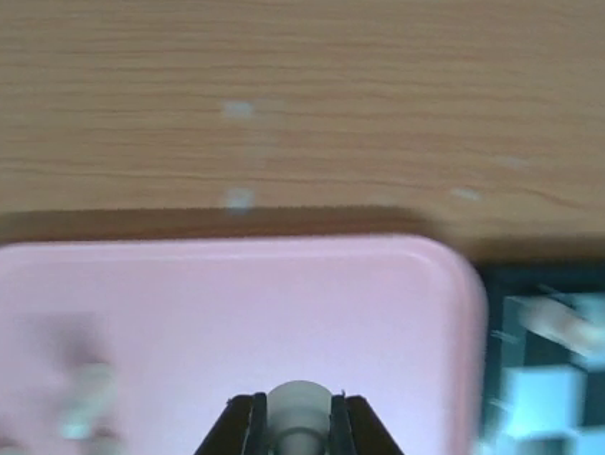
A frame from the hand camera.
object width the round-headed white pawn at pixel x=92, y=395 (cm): 1.8
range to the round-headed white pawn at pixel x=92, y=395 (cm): 23.9
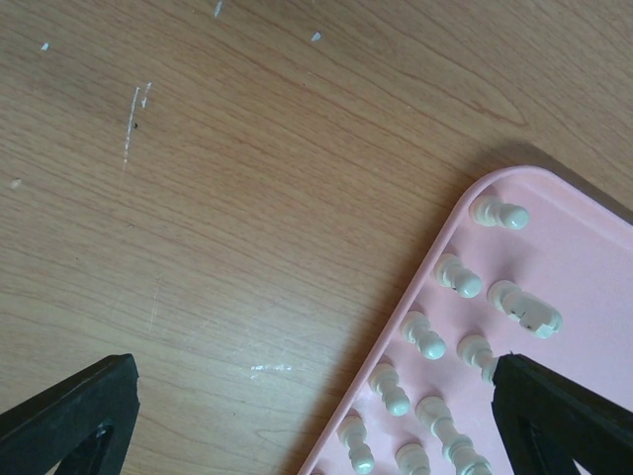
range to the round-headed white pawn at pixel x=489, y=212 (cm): 17.8
